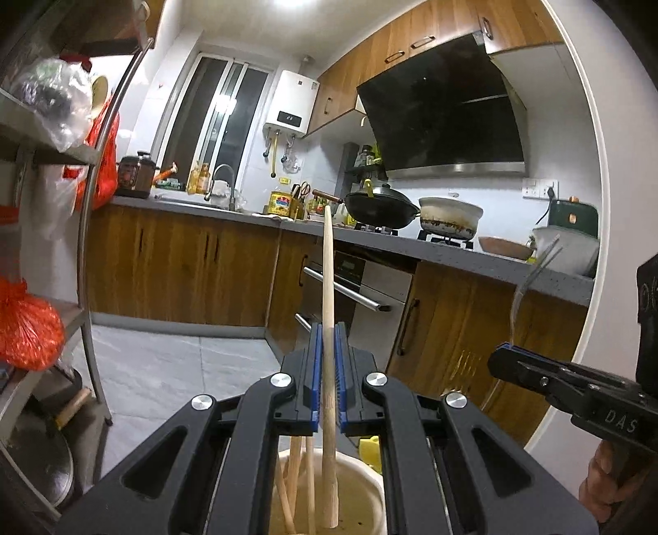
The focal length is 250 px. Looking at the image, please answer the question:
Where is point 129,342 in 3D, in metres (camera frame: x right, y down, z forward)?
(-1.101, 0.407, 1.059)

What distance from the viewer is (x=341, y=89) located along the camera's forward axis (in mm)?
1426

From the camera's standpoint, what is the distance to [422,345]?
54.9cm

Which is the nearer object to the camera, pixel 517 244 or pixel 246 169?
pixel 517 244

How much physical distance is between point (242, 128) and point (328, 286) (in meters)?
2.221

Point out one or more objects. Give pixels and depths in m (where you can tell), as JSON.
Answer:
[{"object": "wok", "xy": [381, 206], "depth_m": 1.047}, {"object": "cream holder", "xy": [366, 478], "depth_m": 0.109}, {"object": "wooden chopstick", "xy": [328, 264]}]

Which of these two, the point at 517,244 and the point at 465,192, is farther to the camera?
the point at 465,192

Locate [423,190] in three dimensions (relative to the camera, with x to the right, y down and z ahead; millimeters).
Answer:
(543, -443, 1290)

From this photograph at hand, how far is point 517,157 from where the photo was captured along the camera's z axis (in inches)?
28.13

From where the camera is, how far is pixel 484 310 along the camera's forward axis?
42.2 cm

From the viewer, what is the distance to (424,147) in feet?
3.650

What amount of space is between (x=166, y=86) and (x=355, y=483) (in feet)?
7.343

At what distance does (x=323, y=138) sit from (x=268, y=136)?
452mm

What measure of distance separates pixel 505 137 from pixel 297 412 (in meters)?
1.126

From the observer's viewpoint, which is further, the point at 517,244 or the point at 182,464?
the point at 517,244

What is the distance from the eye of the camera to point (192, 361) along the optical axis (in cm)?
114.5

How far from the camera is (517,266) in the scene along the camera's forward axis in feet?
1.136

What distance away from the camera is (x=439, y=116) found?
36.60 inches
